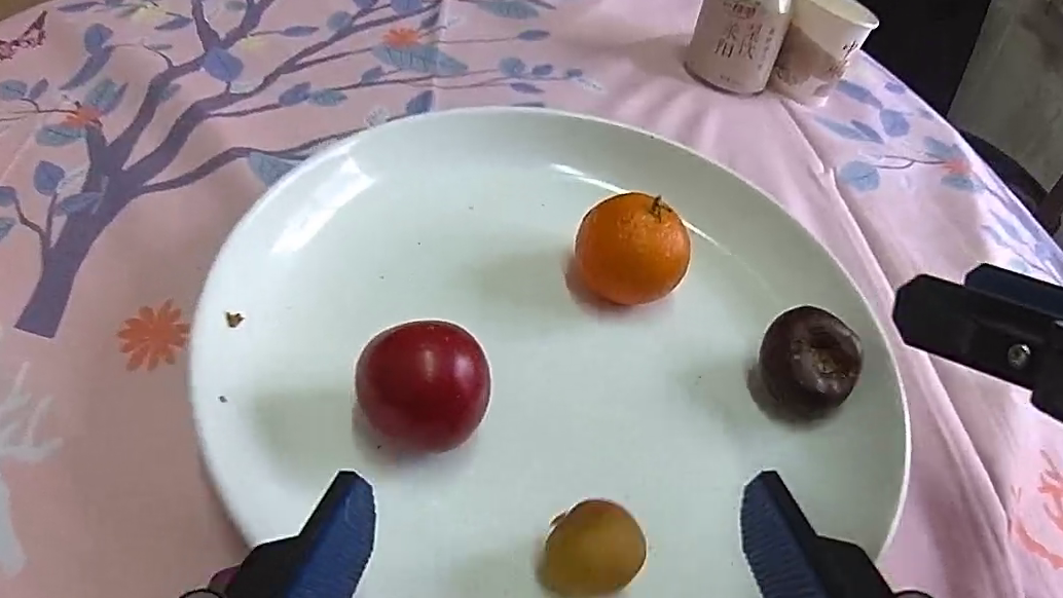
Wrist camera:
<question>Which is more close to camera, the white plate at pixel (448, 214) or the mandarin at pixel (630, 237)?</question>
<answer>That would be the mandarin.</answer>
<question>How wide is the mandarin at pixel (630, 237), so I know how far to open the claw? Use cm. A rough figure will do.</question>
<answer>I'd say 5 cm.</answer>
